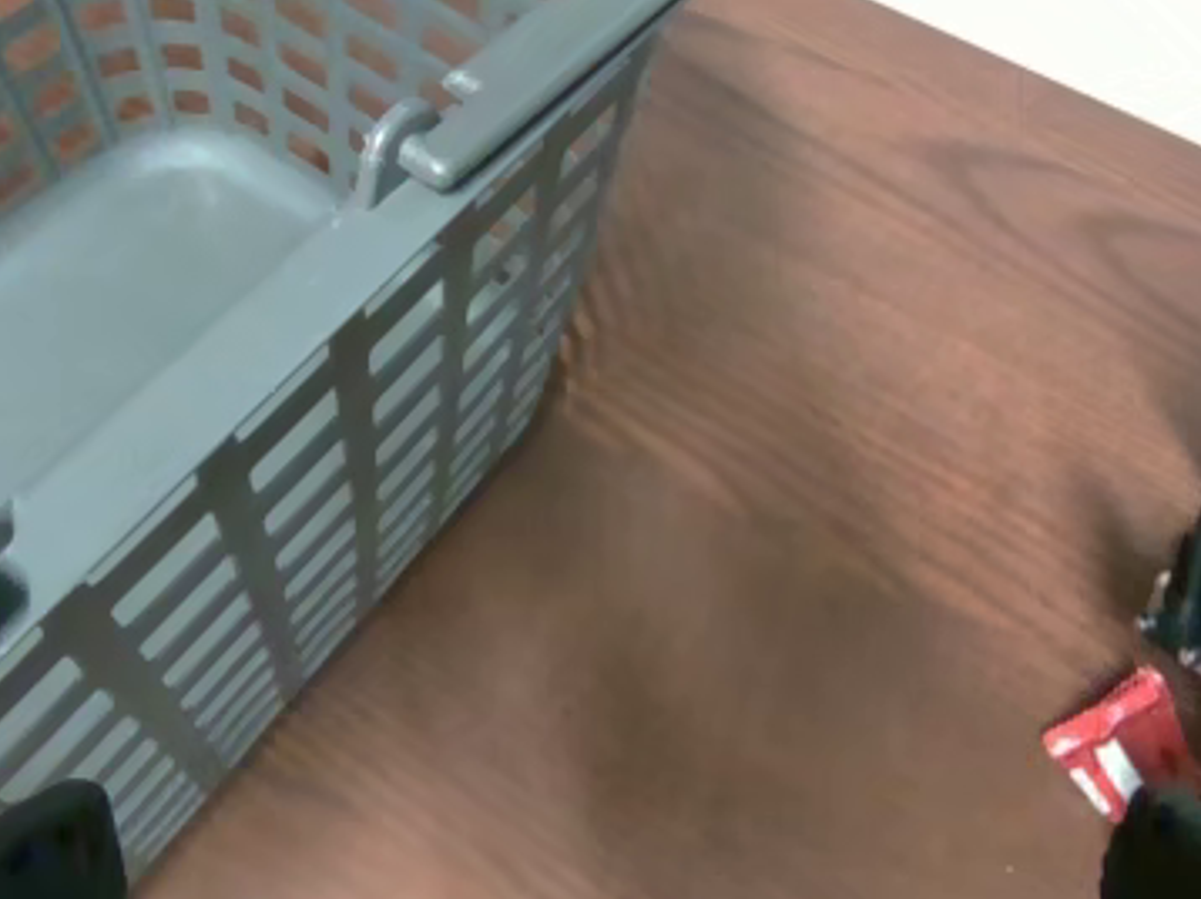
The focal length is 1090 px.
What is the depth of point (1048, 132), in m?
0.605
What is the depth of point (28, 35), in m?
0.425
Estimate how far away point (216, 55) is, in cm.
45.7
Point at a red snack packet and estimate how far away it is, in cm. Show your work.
Pixel: (1115, 746)
Opposite edges: (1073, 775), (1179, 726)
Size in the image = sqrt((1179 - 1073)^2 + (775 - 726)^2) = 117 px
Physical size ≈ 4.7 cm
Distance = focal length * physical size / size in the image = 1090 * 4.7 / 117 = 43.8 cm
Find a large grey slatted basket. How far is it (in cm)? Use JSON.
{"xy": [72, 162], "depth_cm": 48.0}
